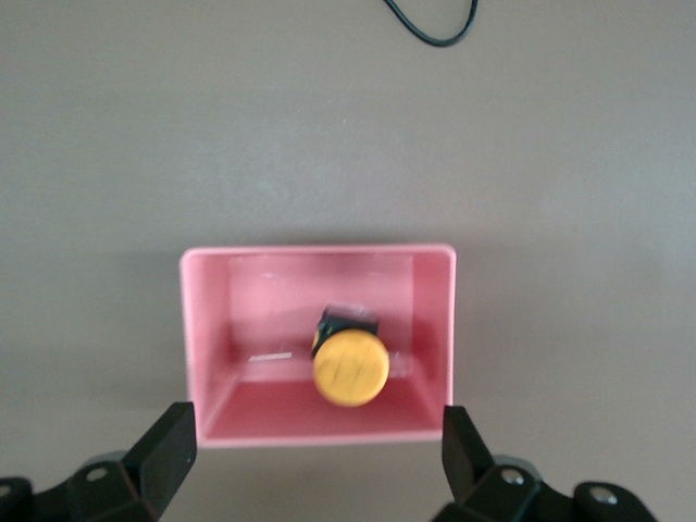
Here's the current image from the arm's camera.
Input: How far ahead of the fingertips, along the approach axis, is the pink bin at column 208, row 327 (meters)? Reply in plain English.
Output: In the gripper's forward direction, the gap from the tips to the pink bin at column 208, row 327 measures 0.083 m.
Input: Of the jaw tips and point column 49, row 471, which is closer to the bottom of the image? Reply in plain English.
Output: Point column 49, row 471 is nearer the bottom of the image than the jaw tips.
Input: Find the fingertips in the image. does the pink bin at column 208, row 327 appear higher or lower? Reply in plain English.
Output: In the image, the pink bin at column 208, row 327 appears higher than the fingertips.
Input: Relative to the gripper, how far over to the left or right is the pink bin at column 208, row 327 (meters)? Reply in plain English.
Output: The side offset from the fingertips to the pink bin at column 208, row 327 works out to 0.071 m to the left.
